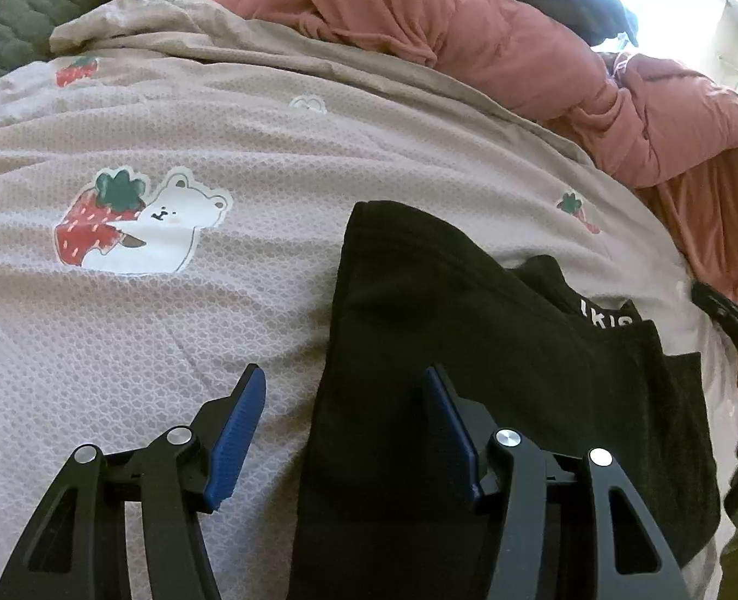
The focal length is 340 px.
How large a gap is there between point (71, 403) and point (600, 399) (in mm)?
254

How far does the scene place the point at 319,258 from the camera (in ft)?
0.56

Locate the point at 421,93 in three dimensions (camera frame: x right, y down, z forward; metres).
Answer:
(0.063, -0.232, 0.326)

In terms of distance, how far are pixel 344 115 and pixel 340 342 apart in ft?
0.76

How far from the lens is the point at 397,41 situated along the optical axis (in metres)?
0.29

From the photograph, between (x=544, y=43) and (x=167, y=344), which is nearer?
(x=167, y=344)

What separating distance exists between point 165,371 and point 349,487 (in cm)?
8.1

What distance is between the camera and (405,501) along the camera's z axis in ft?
0.33

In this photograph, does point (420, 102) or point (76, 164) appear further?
point (420, 102)

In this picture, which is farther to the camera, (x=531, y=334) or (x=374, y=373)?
(x=531, y=334)

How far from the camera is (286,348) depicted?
0.448 feet

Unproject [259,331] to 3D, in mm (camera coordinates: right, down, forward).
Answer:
(-46, 14, 136)

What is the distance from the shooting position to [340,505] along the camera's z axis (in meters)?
0.10

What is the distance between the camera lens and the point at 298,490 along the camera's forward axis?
0.10 meters

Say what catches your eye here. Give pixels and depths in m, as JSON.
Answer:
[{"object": "strawberry-print sheet", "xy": [125, 352], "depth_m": 0.107}, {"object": "black garment", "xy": [479, 379], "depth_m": 0.130}]

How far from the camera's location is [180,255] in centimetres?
14.1

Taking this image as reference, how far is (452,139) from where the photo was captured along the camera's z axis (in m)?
0.30

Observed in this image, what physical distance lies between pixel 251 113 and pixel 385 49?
0.20 m
